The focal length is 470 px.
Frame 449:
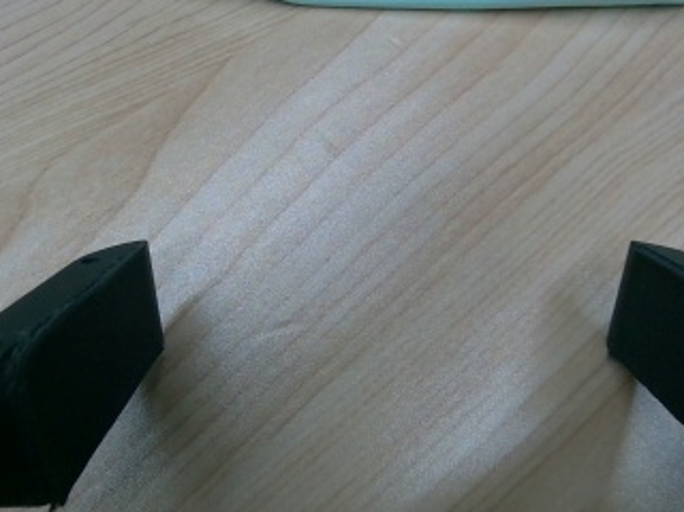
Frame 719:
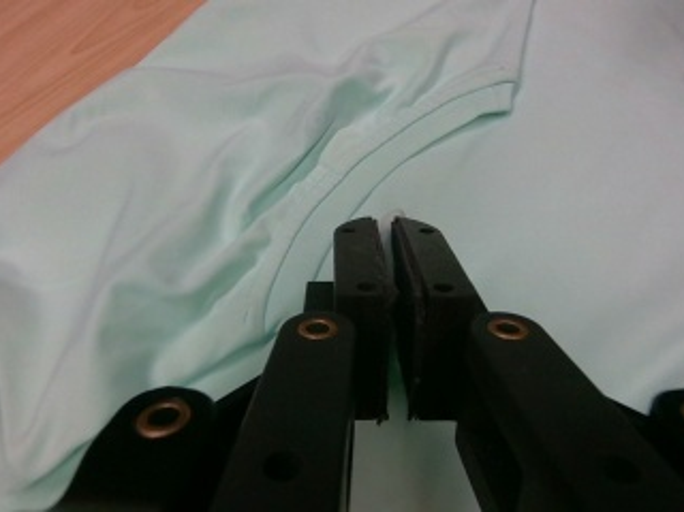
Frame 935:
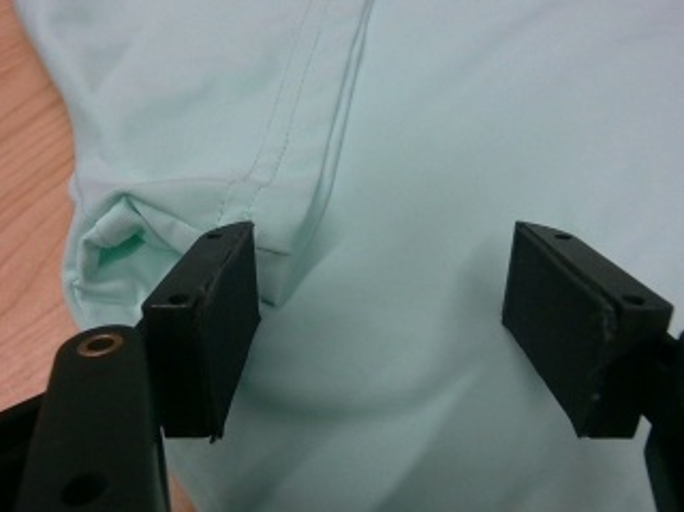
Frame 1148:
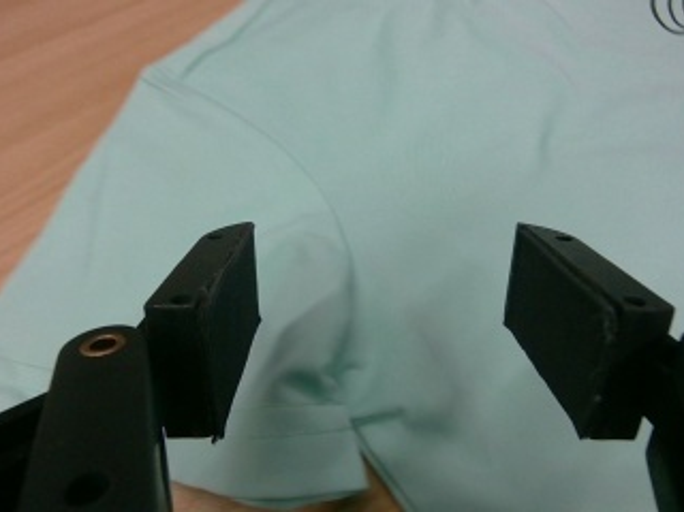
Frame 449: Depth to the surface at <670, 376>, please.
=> 7.3 cm
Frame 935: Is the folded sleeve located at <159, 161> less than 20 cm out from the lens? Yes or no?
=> Yes
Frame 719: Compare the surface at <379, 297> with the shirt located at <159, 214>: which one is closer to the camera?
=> The surface at <379, 297>
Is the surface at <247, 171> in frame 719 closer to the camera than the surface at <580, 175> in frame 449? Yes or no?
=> No
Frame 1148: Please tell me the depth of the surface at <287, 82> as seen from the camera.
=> 18.6 cm
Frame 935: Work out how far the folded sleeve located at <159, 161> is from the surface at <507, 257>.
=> 9.0 cm
